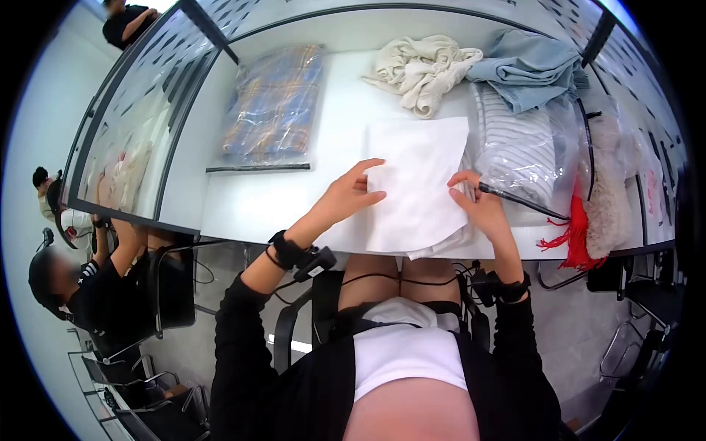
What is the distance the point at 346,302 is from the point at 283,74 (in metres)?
0.588

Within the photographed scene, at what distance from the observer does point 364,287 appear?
54.7 cm

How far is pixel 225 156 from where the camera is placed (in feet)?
1.470

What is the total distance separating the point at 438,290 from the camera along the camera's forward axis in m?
0.525

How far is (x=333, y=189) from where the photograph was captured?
322mm

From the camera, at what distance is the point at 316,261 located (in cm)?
33.1

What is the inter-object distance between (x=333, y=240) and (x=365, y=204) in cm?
11.4

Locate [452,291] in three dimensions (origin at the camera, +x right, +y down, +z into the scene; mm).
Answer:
(270, 188, 517)

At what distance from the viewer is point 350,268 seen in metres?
0.588

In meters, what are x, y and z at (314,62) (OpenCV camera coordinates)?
(-0.078, -0.370, 0.442)

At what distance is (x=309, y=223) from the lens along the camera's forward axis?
307 millimetres

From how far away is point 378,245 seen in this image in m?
0.349

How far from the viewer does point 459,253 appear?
1.110ft

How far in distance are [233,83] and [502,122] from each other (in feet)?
2.007

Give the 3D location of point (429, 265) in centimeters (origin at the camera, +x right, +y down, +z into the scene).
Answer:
(21.1, 12.3, 55.0)

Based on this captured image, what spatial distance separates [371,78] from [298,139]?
213 mm
